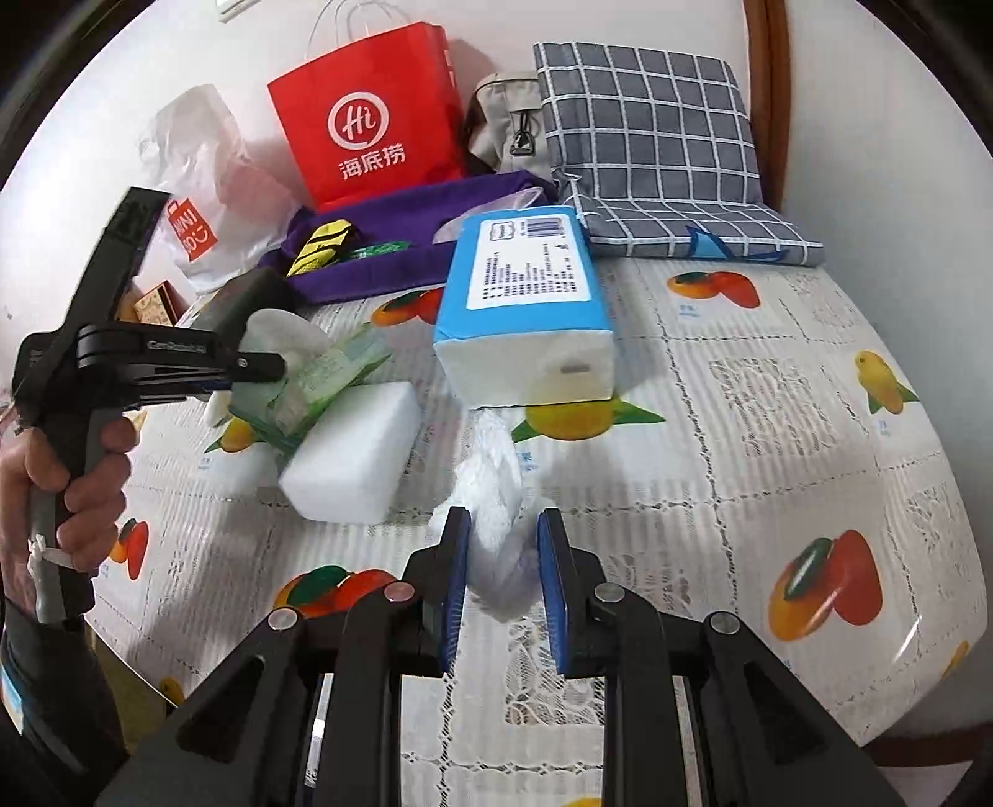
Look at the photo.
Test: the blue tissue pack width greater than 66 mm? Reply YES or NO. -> YES
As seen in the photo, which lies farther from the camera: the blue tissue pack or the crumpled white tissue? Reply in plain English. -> In terms of distance to the camera, between the blue tissue pack and the crumpled white tissue the larger belongs to the blue tissue pack.
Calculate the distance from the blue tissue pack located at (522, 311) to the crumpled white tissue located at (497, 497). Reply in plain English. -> A straight line from the blue tissue pack to the crumpled white tissue would be 104 mm long.
